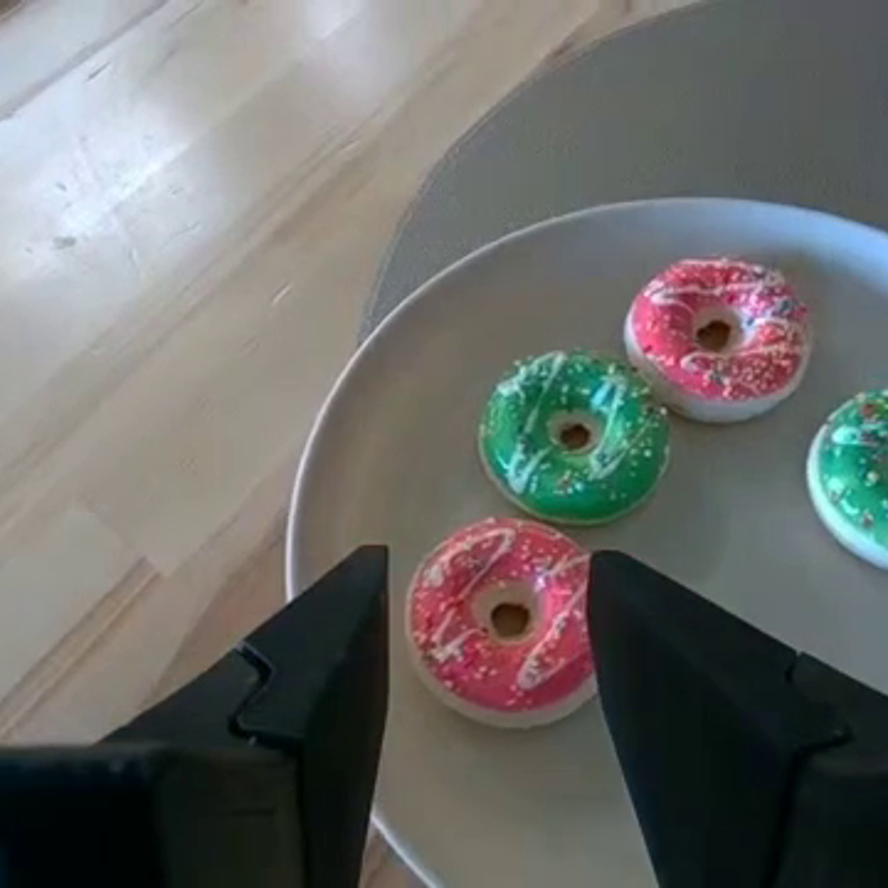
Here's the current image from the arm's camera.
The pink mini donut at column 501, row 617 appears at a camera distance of 0.20 m.
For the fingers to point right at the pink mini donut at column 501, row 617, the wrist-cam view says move down.
